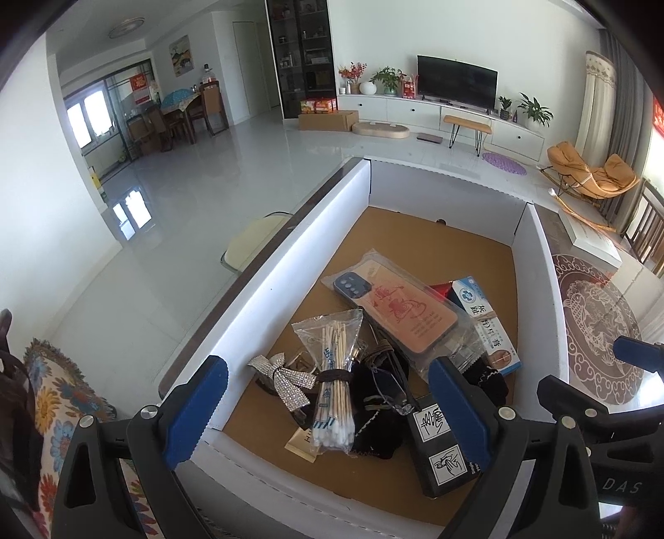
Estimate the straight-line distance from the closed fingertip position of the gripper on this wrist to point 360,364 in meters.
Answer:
0.119

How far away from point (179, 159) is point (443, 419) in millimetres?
3938

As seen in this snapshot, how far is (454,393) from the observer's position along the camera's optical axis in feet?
0.259

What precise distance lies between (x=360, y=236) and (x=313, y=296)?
14.4cm

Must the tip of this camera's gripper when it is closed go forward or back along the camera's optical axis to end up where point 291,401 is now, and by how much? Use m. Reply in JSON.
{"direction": "forward", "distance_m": 0.073}

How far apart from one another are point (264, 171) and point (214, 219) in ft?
2.369

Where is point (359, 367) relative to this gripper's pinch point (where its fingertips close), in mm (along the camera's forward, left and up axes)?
(106, -33, -42)

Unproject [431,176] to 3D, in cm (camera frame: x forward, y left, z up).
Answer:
(37.8, -18.0, 18.9)

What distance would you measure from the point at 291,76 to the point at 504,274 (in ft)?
11.905

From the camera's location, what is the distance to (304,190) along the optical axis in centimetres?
174.8

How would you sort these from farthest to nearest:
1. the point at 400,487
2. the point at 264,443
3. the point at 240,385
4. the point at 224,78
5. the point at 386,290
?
the point at 224,78, the point at 386,290, the point at 240,385, the point at 264,443, the point at 400,487

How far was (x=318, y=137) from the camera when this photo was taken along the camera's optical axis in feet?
8.250

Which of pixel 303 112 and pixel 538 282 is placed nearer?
pixel 538 282

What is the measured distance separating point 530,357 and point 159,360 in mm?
1327

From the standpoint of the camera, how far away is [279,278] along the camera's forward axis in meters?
0.272

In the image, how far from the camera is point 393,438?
0.196 metres

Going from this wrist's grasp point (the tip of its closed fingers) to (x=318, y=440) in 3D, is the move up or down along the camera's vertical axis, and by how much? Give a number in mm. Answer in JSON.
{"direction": "down", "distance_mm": 99}

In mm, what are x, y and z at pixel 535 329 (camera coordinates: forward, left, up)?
(214, -238, -48)

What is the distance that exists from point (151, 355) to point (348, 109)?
318.3 centimetres

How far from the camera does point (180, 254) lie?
1.473 metres

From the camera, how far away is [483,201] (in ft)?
1.172

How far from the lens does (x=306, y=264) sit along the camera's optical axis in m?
0.319

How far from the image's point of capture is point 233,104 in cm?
331.2

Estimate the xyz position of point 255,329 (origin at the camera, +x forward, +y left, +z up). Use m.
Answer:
(0.253, 0.072, -0.044)

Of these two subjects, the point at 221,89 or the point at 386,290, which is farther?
the point at 221,89

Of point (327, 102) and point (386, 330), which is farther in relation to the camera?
point (327, 102)

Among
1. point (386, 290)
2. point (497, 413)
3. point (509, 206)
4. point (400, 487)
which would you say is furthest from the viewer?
point (509, 206)
